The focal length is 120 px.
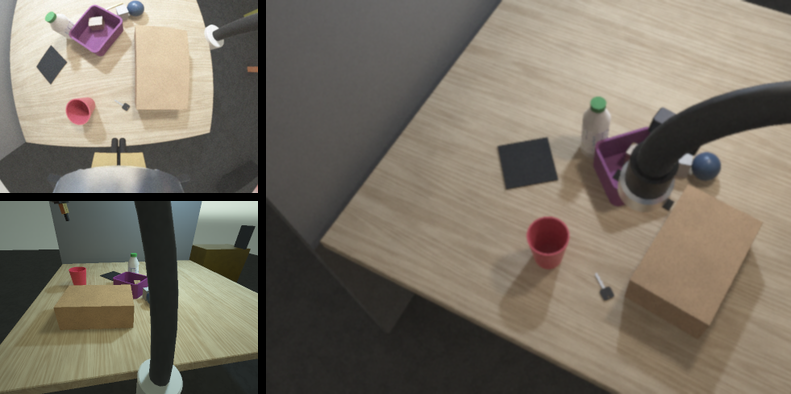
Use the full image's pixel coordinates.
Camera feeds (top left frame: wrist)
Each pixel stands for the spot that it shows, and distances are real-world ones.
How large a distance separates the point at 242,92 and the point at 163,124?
1.47 metres

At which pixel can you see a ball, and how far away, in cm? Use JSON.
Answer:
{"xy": [135, 8], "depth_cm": 28.7}

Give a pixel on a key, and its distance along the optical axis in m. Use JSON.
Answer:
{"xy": [124, 106], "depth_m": 0.382}

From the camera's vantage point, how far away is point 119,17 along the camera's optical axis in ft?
0.92

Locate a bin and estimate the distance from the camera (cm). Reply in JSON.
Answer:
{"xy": [97, 35], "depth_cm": 34.6}

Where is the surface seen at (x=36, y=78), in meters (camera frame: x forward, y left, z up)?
(0.369, 0.364, 0.080)

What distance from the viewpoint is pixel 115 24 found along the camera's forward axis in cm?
34.0

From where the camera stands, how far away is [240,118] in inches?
42.55

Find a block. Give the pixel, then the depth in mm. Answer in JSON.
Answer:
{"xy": [97, 23], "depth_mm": 303}

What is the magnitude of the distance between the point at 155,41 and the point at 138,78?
0.338 feet

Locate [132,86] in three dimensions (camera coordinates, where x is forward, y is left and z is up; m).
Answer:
(0.376, -0.012, 0.032)

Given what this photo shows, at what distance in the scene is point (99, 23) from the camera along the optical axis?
0.994 feet

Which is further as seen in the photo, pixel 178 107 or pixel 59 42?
pixel 59 42

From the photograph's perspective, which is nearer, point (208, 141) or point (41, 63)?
point (41, 63)

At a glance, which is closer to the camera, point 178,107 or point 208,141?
point 178,107

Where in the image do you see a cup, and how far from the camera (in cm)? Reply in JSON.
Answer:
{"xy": [79, 110], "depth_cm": 36.5}

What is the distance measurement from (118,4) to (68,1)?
207 millimetres

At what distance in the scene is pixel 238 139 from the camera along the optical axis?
112.9 centimetres

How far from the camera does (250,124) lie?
1099mm

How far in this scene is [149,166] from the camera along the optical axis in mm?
1160

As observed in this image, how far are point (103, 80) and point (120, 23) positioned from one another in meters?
0.18

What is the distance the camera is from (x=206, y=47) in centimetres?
35.2

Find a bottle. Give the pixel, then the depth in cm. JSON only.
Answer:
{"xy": [59, 24], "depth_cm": 23.5}
